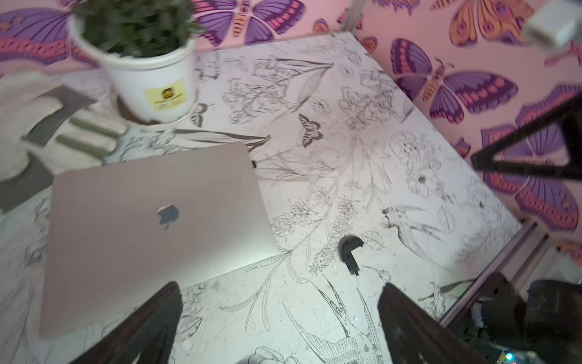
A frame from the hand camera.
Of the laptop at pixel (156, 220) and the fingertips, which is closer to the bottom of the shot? The fingertips
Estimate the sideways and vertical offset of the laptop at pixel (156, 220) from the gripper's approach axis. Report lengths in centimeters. Left: 19.7 centimetres, down: 11.3 centimetres
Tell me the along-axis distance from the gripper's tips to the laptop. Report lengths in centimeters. 19.7 centimetres
